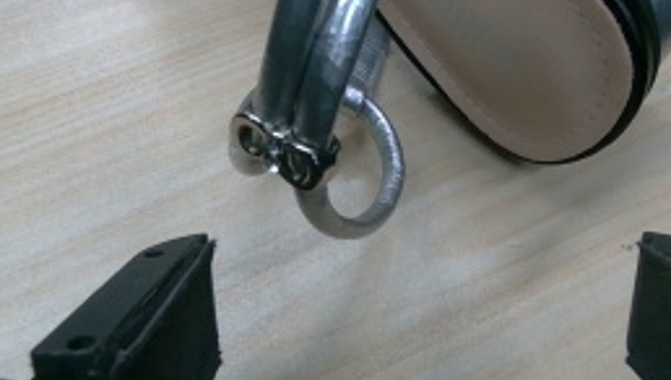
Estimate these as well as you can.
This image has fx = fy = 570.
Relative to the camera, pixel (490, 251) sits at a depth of 14 centimeters.
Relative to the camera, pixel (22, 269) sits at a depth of 13 centimeters.
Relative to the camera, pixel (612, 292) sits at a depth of 13 centimeters.
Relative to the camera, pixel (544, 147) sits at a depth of 13 centimeters.
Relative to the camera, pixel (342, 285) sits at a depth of 13 centimeters.
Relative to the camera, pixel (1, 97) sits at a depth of 16 centimeters.
